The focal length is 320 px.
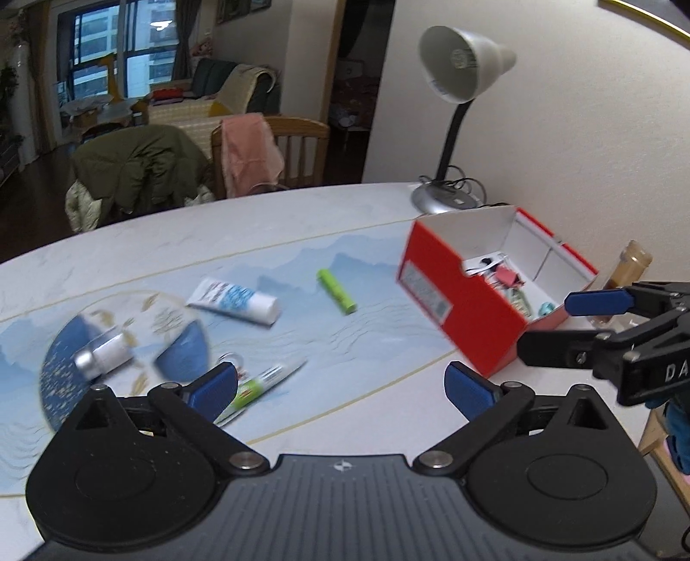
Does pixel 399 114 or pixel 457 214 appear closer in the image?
pixel 457 214

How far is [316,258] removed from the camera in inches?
20.40

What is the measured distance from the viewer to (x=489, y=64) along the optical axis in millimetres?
372

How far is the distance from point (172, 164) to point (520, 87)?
46.03 inches

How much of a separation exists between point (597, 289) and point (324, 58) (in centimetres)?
207.2

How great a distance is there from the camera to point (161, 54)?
10.263 feet

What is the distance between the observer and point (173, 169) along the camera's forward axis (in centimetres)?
103.5

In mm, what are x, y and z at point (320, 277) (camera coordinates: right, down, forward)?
(-31, -15, 470)

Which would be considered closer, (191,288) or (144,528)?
(144,528)

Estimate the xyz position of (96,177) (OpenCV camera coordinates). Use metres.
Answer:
(-0.915, -0.411, 0.898)

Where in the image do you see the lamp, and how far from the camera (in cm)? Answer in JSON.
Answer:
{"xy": [457, 61], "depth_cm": 42.7}

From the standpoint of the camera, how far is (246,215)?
58.6 centimetres

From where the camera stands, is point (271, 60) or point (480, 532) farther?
point (271, 60)

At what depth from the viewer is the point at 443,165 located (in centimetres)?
70.4

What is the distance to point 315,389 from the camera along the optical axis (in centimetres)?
34.5

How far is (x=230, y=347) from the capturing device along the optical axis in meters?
0.368

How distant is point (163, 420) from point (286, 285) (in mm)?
389

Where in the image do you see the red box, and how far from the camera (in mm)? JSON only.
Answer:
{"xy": [457, 311], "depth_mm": 399}

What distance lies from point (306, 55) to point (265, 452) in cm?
221.0
